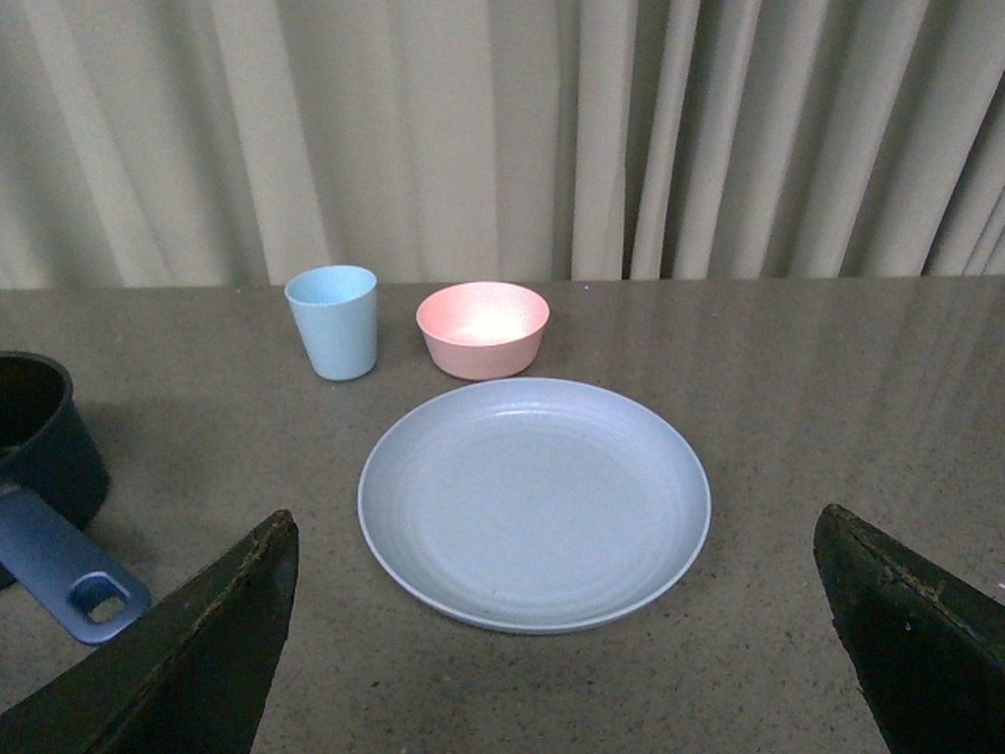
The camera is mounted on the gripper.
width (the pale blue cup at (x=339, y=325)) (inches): 2.6
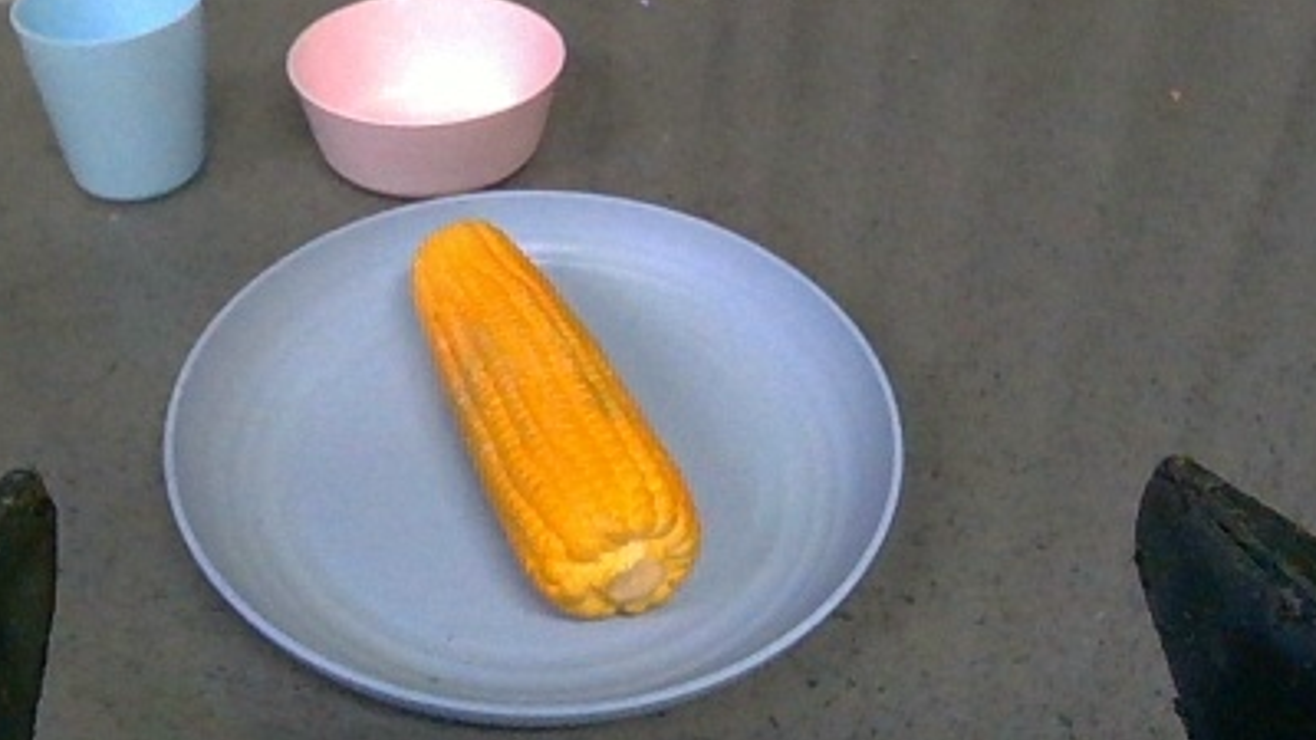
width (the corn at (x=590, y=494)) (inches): 1.9
